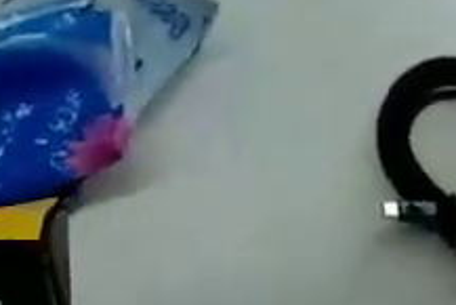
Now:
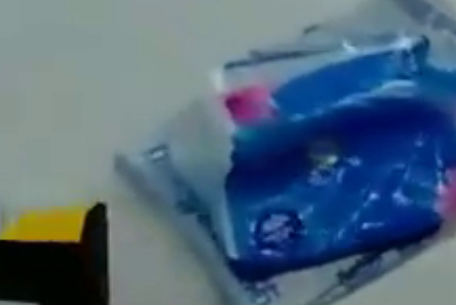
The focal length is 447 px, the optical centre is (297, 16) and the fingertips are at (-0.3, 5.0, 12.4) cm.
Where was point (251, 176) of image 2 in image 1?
out of view
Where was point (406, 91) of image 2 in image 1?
[33, 43]
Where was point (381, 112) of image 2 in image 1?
[14, 66]
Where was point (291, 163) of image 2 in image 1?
out of view
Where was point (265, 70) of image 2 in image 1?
out of view
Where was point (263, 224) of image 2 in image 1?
out of view
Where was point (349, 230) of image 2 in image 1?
out of view
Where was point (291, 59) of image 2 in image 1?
out of view
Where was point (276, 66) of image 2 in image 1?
out of view
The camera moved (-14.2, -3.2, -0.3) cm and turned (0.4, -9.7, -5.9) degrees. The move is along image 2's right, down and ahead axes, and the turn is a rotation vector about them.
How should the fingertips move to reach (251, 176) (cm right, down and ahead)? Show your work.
Match in image 1: out of view, so can't triangulate
Estimated depth: about 18.4 cm
Right of the camera: about -2.0 cm
Down from the camera: about 6.9 cm
From the fingertips = (right, down, depth) - fingertips = (-2.0, 6.9, 18.4) - (-0.3, 5.0, 12.4) = (-1.7, 1.9, 6.0) cm
Between the fingers? no
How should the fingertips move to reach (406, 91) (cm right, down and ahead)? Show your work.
Match in image 1: (33, 43)
Lens distortion: too large to triangulate
Estimated depth: about 20.6 cm
Right of the camera: about 5.2 cm
Down from the camera: about 3.6 cm
From the fingertips = (right, down, depth) - fingertips = (5.2, 3.6, 20.6) - (-0.3, 5.0, 12.4) = (5.5, -1.4, 8.2) cm
Between the fingers? no
